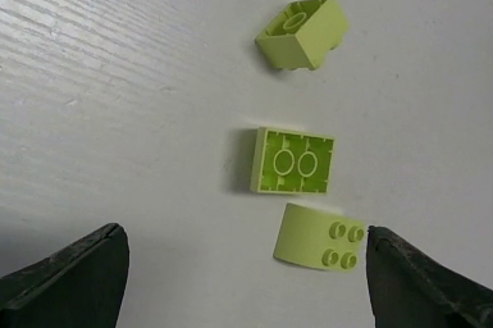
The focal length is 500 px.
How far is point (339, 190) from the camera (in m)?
0.31
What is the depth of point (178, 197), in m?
0.24
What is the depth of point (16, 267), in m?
0.20
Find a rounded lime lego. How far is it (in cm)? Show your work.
Location: (320, 237)
Edge pixels: (313, 268), (327, 211)
Apparent size = √((327 − 313)² + (268 − 211)²) = 59 px
True size ≈ 3.3 cm
Distance = focal length × true size ÷ apparent size = 500 × 3.3 ÷ 59 = 28.0 cm
